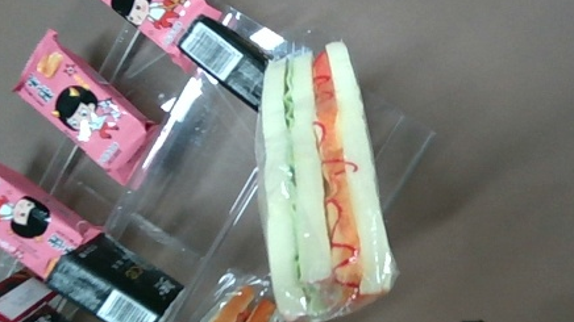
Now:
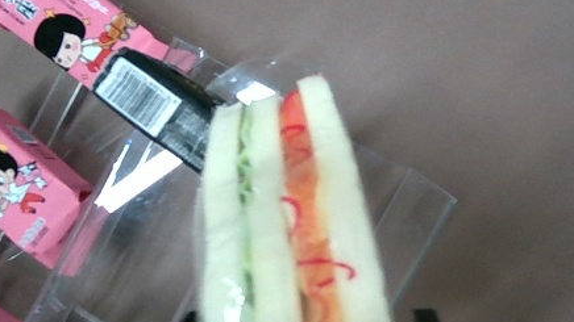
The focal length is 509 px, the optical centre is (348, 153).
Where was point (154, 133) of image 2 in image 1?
[222, 78]
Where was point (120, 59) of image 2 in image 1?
[199, 23]
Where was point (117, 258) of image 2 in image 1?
[166, 178]
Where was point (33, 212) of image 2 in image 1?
[109, 137]
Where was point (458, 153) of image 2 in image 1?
[441, 104]
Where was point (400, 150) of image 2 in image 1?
[395, 100]
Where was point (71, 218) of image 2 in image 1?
[138, 144]
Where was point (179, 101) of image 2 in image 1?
[241, 56]
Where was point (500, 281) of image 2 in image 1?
[469, 206]
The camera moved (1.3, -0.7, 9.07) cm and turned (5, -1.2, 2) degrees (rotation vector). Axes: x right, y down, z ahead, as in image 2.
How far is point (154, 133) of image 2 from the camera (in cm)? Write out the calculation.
Same point in image 1: (222, 78)
Lens distortion: small
Without the rotation = (222, 78) rotated by (-5, 1.2, -2) degrees = (233, 127)
Disparity in x = 233 - 154 = 79 px
Pixels from centre = 233 - 348 = -115 px
Depth = (focal length * move right - pixels from centre * move ahead) / disparity = (509 * 1.3 - (-115) * 9.07) / 79 = (661.7 - (-1043.05)) / 79 = 1704.75 / 79 = 21.6 cm
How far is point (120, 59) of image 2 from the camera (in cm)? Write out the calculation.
Same point in image 1: (199, 23)
Lens distortion: small
Without the rotation = (199, 23) rotated by (-5, 1.2, -2) degrees = (209, 75)
Disparity in x = 209 - 120 = 89 px
Pixels from centre = 209 - 348 = -139 px
Depth = (focal length * move right - pixels from centre * move ahead) / disparity = (509 * 1.3 - (-139) * 9.07) / 89 = (661.7 - (-1260.73)) / 89 = 1922.43 / 89 = 21.6 cm
